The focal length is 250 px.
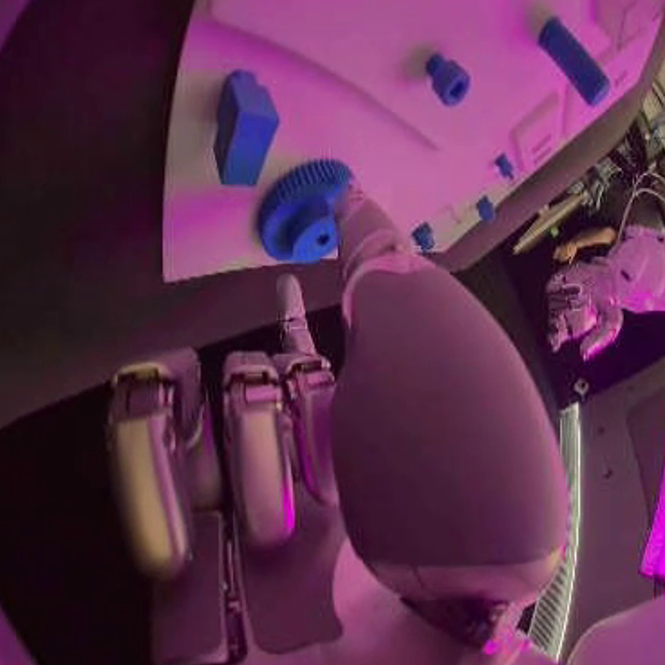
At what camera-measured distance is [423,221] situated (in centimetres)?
22.8

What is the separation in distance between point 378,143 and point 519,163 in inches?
8.31

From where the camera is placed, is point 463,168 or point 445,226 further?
point 445,226

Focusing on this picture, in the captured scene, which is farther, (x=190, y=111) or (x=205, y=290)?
(x=205, y=290)

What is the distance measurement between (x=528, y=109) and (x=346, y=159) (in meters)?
0.161

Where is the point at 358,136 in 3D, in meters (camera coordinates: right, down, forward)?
(0.011, -0.077, 0.103)

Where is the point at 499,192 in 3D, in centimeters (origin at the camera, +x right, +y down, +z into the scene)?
(21.7, -14.9, 24.9)

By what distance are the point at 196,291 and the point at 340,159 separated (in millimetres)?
120

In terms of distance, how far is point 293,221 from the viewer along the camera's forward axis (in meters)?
0.120

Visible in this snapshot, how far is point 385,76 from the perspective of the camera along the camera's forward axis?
0.070 meters

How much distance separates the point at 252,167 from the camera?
0.066 metres

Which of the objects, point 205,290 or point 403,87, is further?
point 205,290

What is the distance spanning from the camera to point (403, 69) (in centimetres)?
6.9

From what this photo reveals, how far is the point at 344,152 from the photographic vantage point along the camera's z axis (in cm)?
11.0

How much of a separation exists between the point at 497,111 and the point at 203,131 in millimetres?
173

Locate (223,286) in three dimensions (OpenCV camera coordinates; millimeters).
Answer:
(-82, -27, 171)

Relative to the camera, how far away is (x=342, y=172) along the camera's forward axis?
0.115m

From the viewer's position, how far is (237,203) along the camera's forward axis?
10.8 cm

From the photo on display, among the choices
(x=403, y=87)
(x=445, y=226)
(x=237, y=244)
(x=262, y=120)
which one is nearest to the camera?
(x=262, y=120)

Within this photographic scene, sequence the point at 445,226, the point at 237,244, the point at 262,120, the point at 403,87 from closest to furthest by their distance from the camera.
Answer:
the point at 262,120
the point at 403,87
the point at 237,244
the point at 445,226

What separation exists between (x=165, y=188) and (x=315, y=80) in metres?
0.068

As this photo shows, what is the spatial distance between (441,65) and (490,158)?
156mm

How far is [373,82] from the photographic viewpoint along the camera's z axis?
7.1 cm
